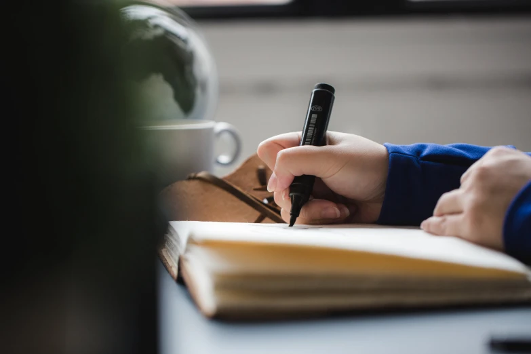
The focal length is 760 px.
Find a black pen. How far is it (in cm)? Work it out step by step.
Position in the image: (311, 139)
Edge pixels: (291, 226), (325, 83)
Span in the image = √((325 - 291)² + (226 - 83)²) = 147 px
Actual span ≈ 13.8 cm
Distance = focal length × actual span / span in the image = 760 × 13.8 / 147 = 71.3 cm
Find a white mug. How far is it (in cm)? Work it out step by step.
Position in the image: (188, 147)
Edge pixels: (150, 150), (241, 140)
Span in the image = √((241 - 150)² + (150 - 140)²) = 92 px
Actual span ≈ 9.6 cm
Distance = focal length × actual span / span in the image = 760 × 9.6 / 92 = 79.3 cm
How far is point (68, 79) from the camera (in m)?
0.389
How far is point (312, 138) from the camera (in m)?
0.717
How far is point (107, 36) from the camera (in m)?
0.399
